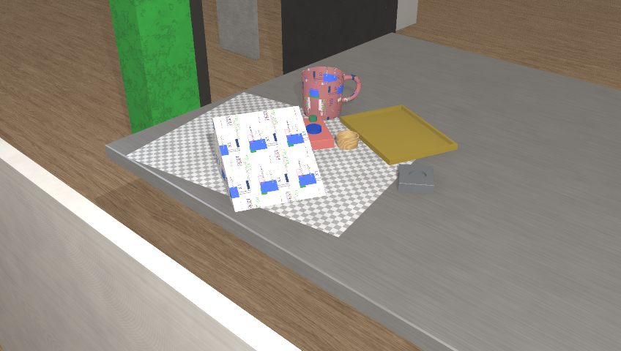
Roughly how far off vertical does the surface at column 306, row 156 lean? 57°
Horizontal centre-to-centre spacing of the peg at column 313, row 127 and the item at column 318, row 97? 117 millimeters
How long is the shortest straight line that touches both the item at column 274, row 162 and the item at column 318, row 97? 134 millimeters
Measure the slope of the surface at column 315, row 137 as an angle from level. 3°
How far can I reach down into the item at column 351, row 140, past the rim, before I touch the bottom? 14 millimeters
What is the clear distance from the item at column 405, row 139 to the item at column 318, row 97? 17 millimeters
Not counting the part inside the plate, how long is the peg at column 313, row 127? 7 millimeters
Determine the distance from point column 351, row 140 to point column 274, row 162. 169 millimeters
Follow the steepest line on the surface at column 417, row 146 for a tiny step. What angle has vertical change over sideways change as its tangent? 0°
